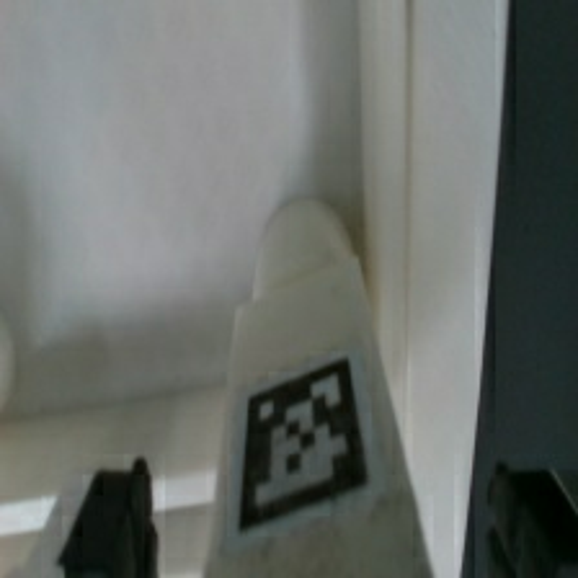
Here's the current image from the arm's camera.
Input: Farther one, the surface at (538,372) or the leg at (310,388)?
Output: surface at (538,372)
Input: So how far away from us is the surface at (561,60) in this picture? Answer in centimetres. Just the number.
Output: 11.8
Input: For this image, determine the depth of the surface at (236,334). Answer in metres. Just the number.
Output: 0.096
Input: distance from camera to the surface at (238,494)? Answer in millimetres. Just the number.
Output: 69
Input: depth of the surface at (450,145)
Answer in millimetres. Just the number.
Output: 95
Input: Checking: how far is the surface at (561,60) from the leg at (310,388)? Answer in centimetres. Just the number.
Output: 9.6
